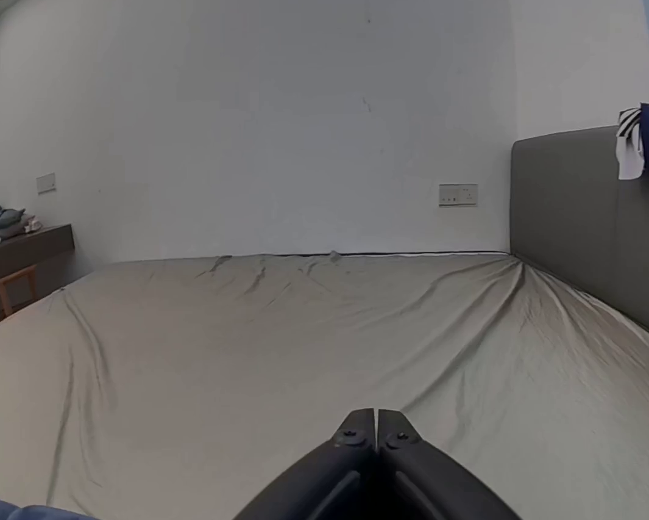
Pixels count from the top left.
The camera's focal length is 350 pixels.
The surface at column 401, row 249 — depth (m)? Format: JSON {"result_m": 1.508}
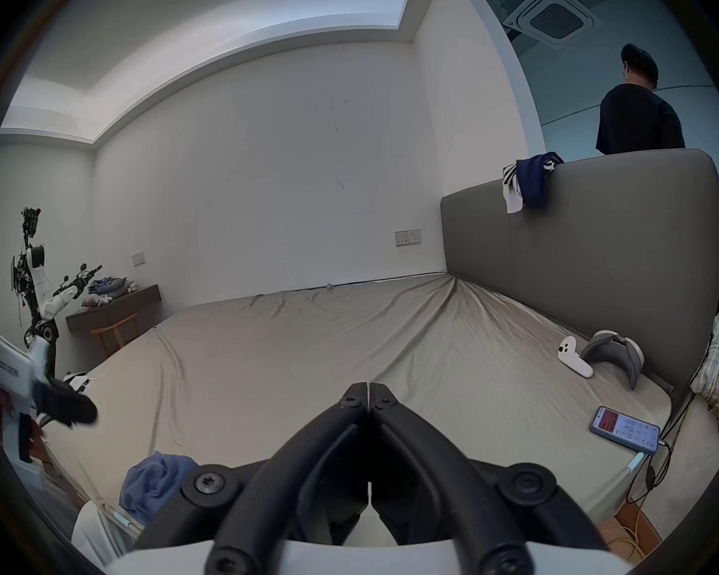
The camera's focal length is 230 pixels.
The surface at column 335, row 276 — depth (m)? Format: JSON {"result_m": 1.529}
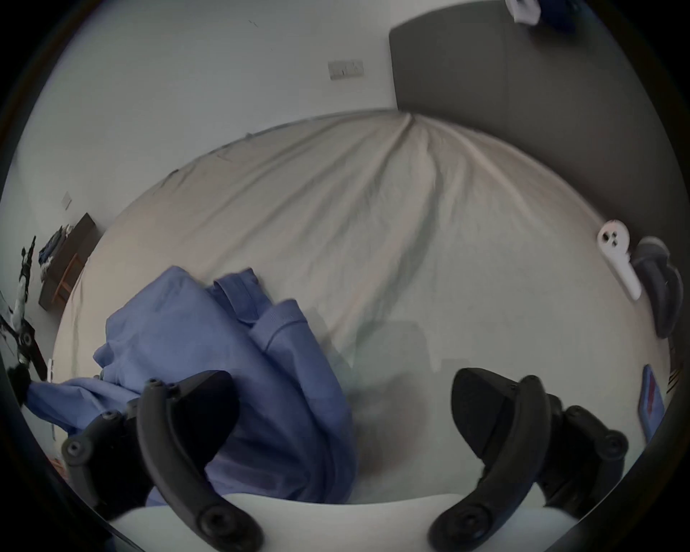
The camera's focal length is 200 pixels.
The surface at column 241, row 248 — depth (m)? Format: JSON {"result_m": 0.164}
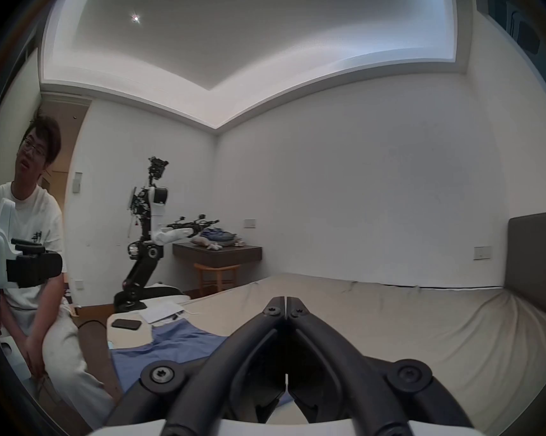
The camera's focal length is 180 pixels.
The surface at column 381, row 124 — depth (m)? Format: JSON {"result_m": 1.195}
